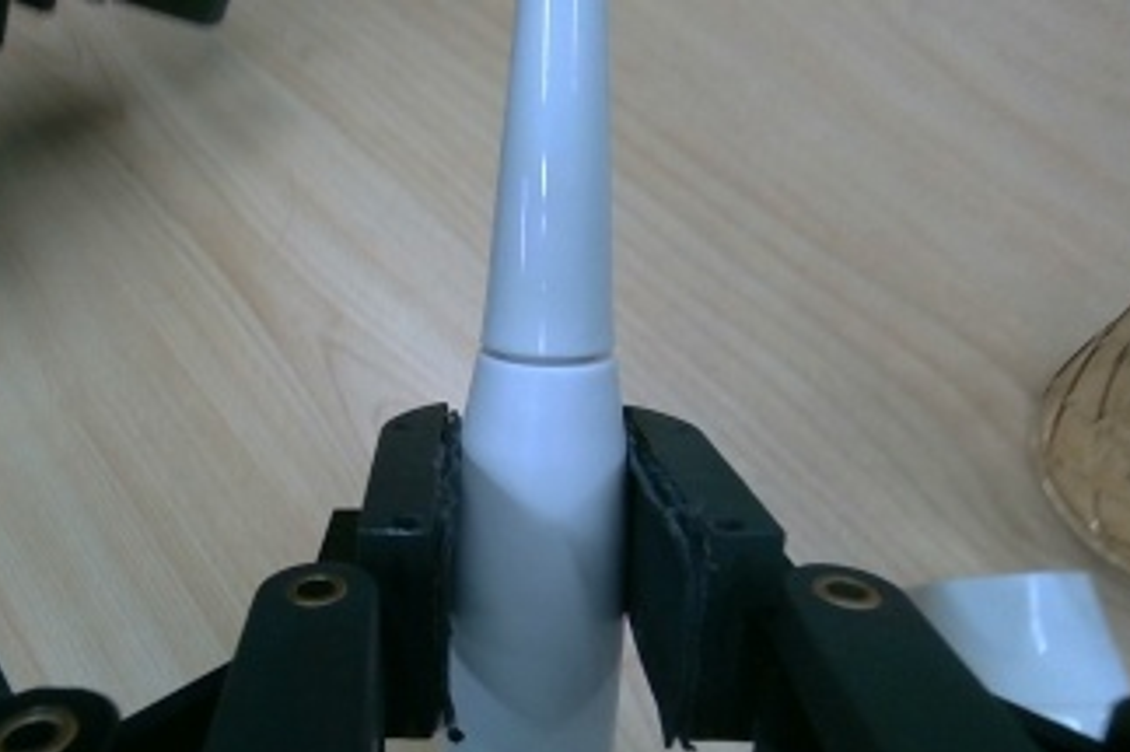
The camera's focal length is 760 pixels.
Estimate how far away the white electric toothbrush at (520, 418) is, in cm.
8.9
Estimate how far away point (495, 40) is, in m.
0.285
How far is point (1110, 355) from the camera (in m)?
0.171
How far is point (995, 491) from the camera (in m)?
0.196
